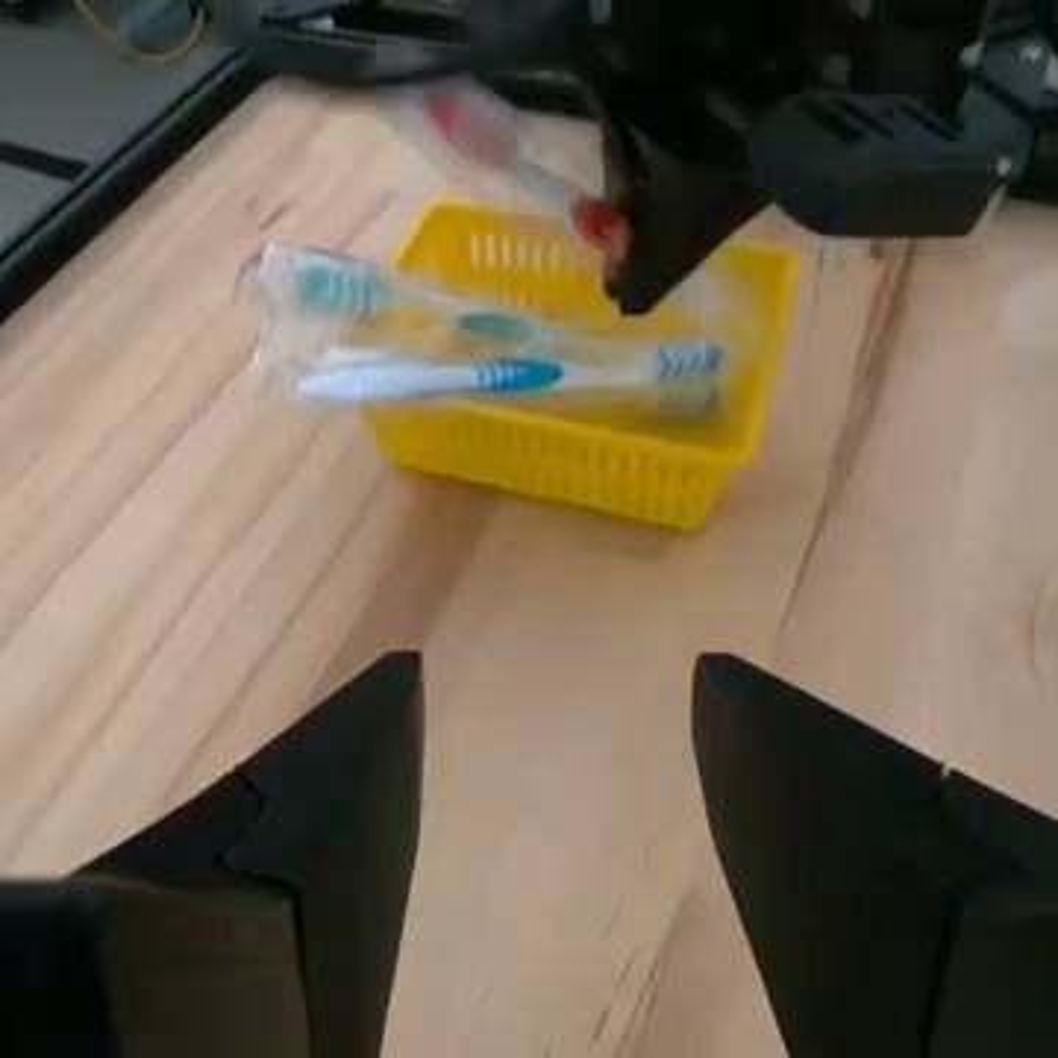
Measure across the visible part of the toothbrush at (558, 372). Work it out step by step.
True size ~ 14.5 cm
Edges: (309, 375), (718, 371)
Size in the image = sqrt((718 - 309)**2 + (375 - 371)**2) = 409 px
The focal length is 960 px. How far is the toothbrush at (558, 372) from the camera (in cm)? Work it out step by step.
Depth = focal length * true size / size in the image = 960 * 14.5 / 409 = 34.0 cm
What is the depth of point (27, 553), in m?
0.371
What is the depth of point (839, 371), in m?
0.395
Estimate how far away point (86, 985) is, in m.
0.036
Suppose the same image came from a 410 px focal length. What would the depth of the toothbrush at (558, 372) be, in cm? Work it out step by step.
Depth = focal length * true size / size in the image = 410 * 14.5 / 409 = 14.5 cm
